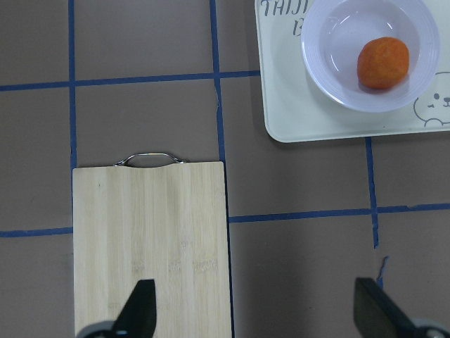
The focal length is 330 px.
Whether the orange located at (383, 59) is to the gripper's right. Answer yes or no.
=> yes
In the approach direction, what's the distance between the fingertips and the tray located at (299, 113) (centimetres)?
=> 38.9 centimetres
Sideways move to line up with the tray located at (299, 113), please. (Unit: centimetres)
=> right by 10.3 centimetres
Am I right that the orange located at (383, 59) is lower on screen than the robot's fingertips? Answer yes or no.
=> no
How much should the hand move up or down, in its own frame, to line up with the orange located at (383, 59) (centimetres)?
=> up by 18.1 centimetres
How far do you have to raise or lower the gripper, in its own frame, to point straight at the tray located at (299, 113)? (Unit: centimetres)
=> up by 10.8 centimetres
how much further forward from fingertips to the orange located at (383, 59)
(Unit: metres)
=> 0.336 metres
